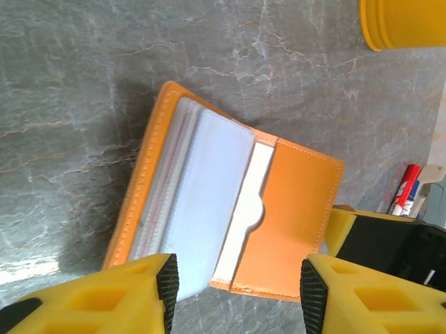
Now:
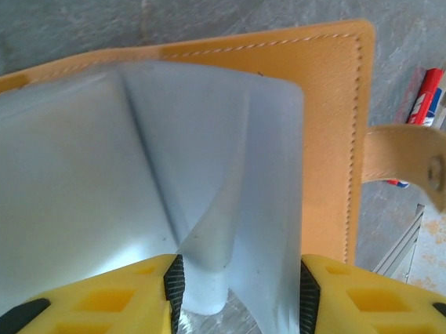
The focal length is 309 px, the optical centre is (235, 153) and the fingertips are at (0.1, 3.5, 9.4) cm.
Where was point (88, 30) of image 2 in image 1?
[246, 100]
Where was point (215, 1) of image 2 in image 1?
[295, 95]
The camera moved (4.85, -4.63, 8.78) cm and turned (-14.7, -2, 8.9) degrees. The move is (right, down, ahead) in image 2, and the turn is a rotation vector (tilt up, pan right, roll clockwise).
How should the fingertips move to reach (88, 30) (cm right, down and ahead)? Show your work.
Match in image 1: (246, 100)
Lens distortion: small
Without the rotation = (246, 100) rotated by (14.7, 2, -8.9) degrees = (243, 11)
Shift in x = 243 − 88 = 155 px
Pixels from centre = 243 − 235 = 8 px
Depth = (focal length × move right − pixels from centre × move ahead) / shift = (309 × 4.85 − 8 × 8.78) / 155 = (1498.65 − 70.24) / 155 = 1428.41 / 155 = 9.2 cm
Right of the camera = (x − centre x) × depth / focal length = (88 − 235) × 9.2 / 309 = -4.4 cm
Down from the camera = (y − centre y) × depth / focal length = (30 − 153) × 9.2 / 309 = -3.7 cm
Offset = (right, down, depth) − fingertips = (-4.4, -3.7, 9.2) − (0.1, 3.5, 9.4) = (-4.5, -7.2, -0.2) cm
Would the fingertips close on that exact spot? no
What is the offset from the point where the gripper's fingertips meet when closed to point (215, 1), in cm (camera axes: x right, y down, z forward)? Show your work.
Match in image 1: (295, 95)
Lens distortion: small
Without the rotation = (295, 95) rotated by (14.7, 2, -8.9) degrees = (295, -5)
Shift in x = 295 − 215 = 80 px
Pixels from centre = 295 − 235 = 60 px
Depth = (focal length × move right − pixels from centre × move ahead) / shift = (309 × 4.85 − 60 × 8.78) / 80 = (1498.65 − 526.8) / 80 = 971.85 / 80 = 12.1 cm
Right of the camera = (x − centre x) × depth / focal length = (215 − 235) × 12.1 / 309 = -0.8 cm
Down from the camera = (y − centre y) × depth / focal length = (1 − 153) × 12.1 / 309 = -6.0 cm
Offset = (right, down, depth) − fingertips = (-0.8, -6.0, 12.1) − (0.1, 3.5, 9.4) = (-0.9, -9.5, 2.7) cm
Would the fingertips close on that exact spot? no
